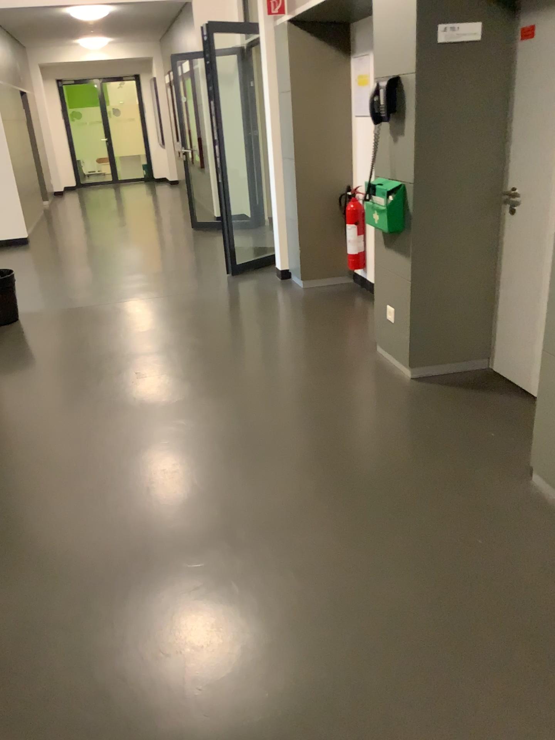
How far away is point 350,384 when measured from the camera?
138 inches

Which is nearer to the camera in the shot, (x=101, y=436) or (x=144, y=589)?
(x=144, y=589)

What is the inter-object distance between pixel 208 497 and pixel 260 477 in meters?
0.25

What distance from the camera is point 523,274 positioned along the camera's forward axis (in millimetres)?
3125

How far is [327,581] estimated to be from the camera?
2064mm

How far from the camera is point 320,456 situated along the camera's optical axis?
111 inches

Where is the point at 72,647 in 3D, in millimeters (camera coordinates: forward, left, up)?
(1877, 625, -875)

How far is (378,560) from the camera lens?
2139 millimetres

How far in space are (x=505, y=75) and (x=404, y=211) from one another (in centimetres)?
78

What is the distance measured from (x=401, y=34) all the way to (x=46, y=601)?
2976 millimetres

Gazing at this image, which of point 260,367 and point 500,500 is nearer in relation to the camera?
point 500,500

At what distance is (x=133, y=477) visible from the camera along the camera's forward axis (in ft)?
9.05

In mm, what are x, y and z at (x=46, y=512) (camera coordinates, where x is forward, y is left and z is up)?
(2555, 960, -625)

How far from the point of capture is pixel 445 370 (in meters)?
3.51

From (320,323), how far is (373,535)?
2.38 meters

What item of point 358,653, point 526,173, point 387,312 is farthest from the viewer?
point 387,312

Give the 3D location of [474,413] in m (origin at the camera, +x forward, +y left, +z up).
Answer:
(3.09, -1.00, -0.26)

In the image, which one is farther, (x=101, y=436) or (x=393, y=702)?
(x=101, y=436)

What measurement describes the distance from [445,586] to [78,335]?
344 centimetres

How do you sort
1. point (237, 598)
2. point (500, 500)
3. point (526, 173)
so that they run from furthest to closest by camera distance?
point (526, 173) > point (500, 500) > point (237, 598)

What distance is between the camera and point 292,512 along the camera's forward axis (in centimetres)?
244

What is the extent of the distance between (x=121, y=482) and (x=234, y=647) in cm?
110

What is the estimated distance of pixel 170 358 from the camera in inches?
160
